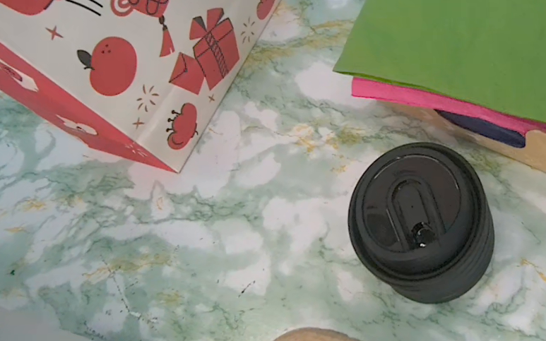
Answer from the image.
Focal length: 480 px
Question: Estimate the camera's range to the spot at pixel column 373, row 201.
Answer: About 0.291 metres

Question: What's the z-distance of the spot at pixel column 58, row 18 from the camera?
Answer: About 0.346 metres

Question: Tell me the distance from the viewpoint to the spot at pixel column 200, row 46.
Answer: About 0.438 metres

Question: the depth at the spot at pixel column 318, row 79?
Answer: About 0.444 metres

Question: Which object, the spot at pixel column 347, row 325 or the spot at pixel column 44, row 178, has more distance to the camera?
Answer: The spot at pixel column 44, row 178

